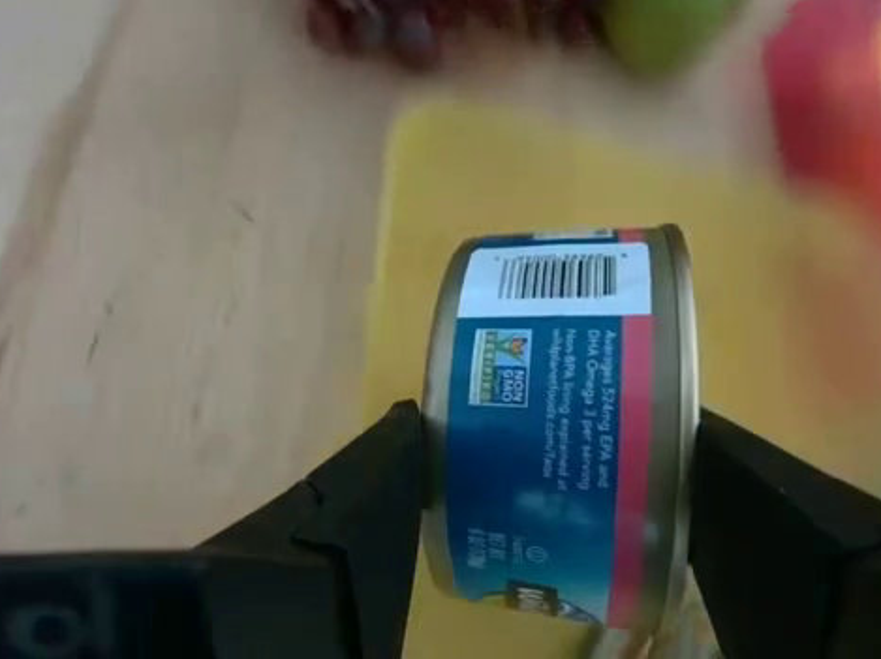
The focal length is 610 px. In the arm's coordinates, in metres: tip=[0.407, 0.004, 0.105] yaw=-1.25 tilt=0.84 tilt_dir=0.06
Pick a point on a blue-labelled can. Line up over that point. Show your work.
Blue-labelled can: pixel (568, 425)
Where the gripper would land: (545, 425)
Gap right in the image ≈ -0.004 m
Gap up in the image ≈ -0.005 m
Image right, in the arm's axes = (cos(yaw), sin(yaw)) = (cos(-1.25), sin(-1.25)) = (0.315, -0.949)
Image up, in the arm's axes = (-sin(yaw), cos(yaw)) = (0.949, 0.315)
Move = gap right × image right + gap up × image up = -0.004 × (0.315, -0.949) + (-0.005) × (0.949, 0.315) = (-0.006, 0.002) m
New position = tip + move = (0.407, 0.004) + (-0.006, 0.002) = (0.401, 0.006) m
Length of the move = √((-0.006)² + 0.002²) = 0.006 m
Lined up to begin with (within 0.02 m)? 0.006 < 0.02, so yes
